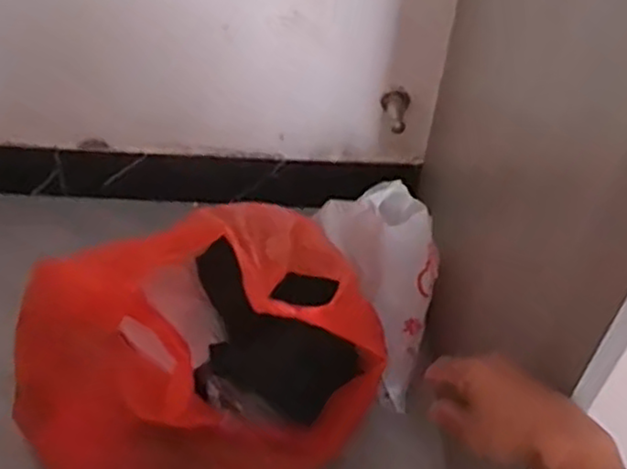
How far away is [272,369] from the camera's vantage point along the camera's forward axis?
74.4cm

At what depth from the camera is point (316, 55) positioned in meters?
0.994

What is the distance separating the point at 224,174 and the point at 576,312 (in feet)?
2.561

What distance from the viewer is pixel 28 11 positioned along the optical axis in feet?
3.846

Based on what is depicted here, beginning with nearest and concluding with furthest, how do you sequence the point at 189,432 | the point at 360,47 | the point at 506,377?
the point at 506,377 → the point at 189,432 → the point at 360,47

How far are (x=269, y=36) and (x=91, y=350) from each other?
49.1 cm

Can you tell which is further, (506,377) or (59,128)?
(59,128)

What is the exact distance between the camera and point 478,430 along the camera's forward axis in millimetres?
490

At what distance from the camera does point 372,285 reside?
844mm

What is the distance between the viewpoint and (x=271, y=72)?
1.026 metres

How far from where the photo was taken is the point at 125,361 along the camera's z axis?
740 mm

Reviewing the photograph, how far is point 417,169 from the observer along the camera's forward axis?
1112mm

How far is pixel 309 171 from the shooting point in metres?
1.147

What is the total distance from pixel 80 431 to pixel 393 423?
0.374m

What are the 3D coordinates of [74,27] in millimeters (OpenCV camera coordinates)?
(-400, -346, 1203)

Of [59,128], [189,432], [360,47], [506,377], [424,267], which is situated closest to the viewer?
[506,377]

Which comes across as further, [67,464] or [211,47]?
[211,47]

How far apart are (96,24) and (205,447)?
759 millimetres

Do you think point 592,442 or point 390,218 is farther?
point 390,218

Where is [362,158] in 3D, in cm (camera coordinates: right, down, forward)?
(7.7, -11.8, 111.9)

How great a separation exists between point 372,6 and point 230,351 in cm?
47.8

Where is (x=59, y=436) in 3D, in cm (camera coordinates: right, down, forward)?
(-27.1, 21.6, 76.7)

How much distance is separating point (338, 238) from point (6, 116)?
0.722 metres
